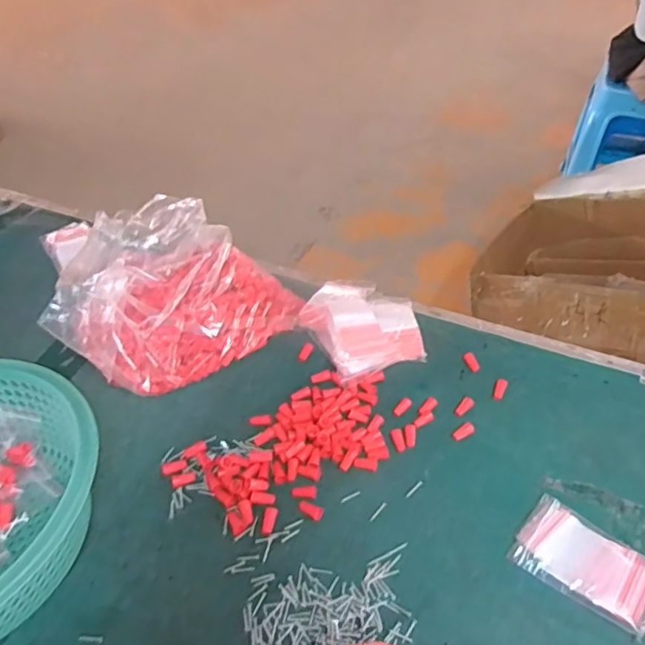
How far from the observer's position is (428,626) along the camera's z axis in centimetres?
45.1

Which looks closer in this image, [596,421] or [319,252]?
[596,421]

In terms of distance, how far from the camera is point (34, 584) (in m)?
0.499

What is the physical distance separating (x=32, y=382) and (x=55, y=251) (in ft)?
1.216

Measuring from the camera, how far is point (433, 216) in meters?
2.229

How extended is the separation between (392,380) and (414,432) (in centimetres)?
8.1

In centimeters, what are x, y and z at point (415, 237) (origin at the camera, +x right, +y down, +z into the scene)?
(36.6, -32.6, 214.1)

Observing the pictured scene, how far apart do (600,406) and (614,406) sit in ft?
0.053

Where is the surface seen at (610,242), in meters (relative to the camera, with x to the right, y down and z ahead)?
(0.754, -0.208, 1.400)

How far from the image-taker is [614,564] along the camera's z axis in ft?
1.508

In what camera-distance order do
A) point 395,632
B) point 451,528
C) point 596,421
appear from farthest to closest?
point 596,421, point 451,528, point 395,632

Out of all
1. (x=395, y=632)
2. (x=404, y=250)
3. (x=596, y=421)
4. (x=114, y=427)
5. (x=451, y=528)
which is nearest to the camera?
(x=395, y=632)

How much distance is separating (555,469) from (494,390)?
113mm

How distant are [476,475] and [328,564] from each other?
0.556 feet

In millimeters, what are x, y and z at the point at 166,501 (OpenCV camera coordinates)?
(-148, 175, 567)

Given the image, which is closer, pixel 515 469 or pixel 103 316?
pixel 515 469

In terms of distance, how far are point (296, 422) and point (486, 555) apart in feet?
0.758

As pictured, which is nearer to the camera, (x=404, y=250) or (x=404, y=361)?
(x=404, y=361)

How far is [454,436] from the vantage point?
58.3 cm

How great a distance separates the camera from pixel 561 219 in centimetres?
142.2

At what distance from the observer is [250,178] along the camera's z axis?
246.8cm

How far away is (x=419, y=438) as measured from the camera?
0.585m

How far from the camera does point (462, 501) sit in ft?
1.748
